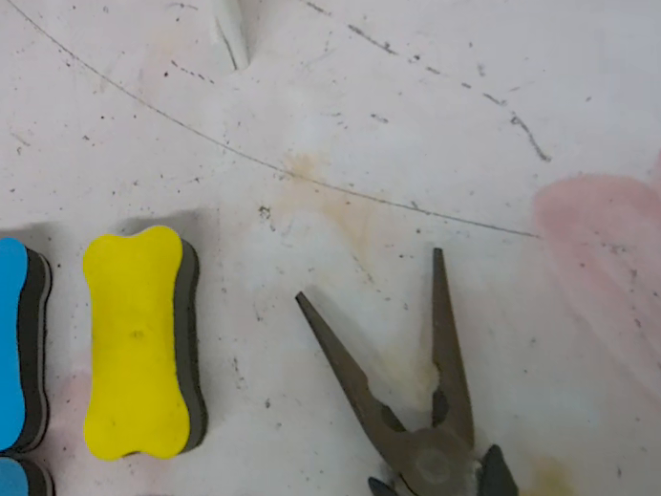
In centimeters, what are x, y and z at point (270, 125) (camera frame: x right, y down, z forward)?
(-2.4, -4.3, 24.3)

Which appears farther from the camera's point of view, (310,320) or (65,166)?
(65,166)

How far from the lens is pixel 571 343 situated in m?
0.22

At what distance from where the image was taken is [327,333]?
0.22 m

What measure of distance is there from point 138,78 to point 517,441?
17.9 centimetres

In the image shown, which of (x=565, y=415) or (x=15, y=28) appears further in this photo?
(x=15, y=28)

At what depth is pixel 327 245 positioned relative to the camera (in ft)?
0.76

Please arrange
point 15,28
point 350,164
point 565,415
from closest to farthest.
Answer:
point 565,415 < point 350,164 < point 15,28

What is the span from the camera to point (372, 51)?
24.6 centimetres

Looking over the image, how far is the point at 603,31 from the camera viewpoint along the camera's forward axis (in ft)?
0.79

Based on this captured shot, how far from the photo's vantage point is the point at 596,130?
0.23 m

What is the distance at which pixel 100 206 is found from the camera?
240 millimetres

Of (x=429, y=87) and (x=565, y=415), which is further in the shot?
(x=429, y=87)

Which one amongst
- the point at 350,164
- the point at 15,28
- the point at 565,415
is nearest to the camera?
the point at 565,415

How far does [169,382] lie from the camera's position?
201 mm

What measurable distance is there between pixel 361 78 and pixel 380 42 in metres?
0.01

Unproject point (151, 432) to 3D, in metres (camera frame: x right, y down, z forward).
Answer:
(-0.057, 0.054, 0.199)

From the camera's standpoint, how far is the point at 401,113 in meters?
0.24

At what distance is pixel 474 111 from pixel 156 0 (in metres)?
0.13

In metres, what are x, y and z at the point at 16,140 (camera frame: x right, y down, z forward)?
(-0.134, -0.043, 0.250)

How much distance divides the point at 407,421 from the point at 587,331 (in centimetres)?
5.8

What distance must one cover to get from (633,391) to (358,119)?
0.11m

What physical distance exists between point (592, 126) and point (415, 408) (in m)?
0.10
